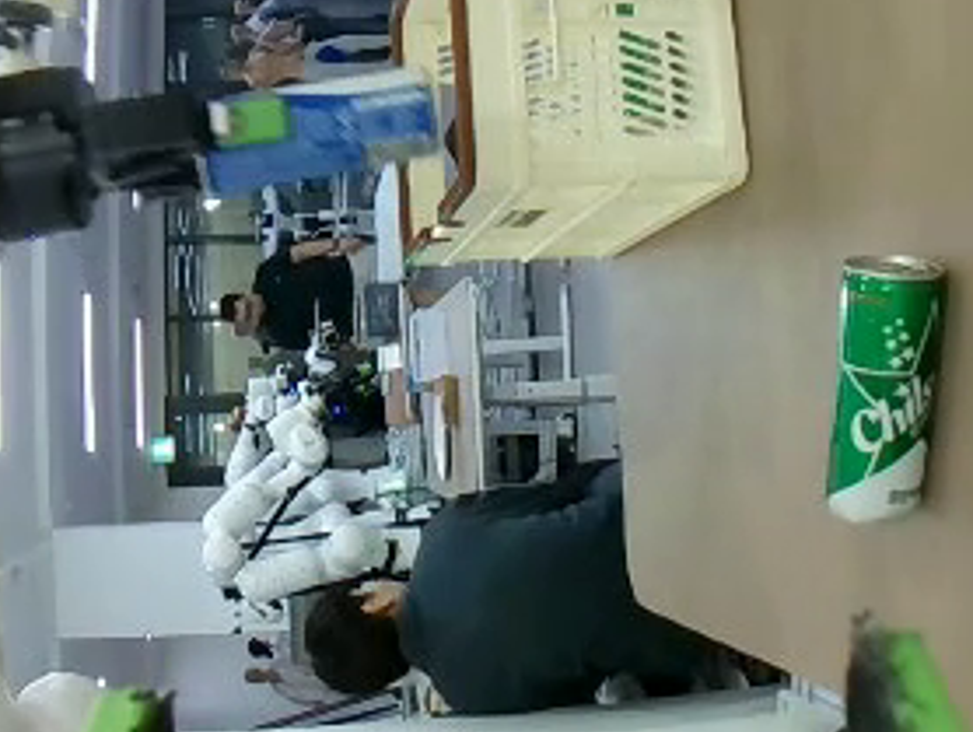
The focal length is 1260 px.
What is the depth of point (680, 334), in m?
1.053
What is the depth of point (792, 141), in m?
0.805
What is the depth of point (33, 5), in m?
0.666
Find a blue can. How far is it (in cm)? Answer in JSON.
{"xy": [313, 124], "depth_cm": 66.2}
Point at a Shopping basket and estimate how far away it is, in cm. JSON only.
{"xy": [582, 85], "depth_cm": 85.1}
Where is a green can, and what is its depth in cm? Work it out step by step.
Pixel: (887, 390)
Edge pixels: (835, 386), (936, 392)
Apparent span = √((936 − 835)² + (392 − 386)²) = 101 px
Actual span ≈ 5.3 cm
Depth = focal length × actual span / apparent span = 1260 × 5.3 / 101 = 66.1 cm
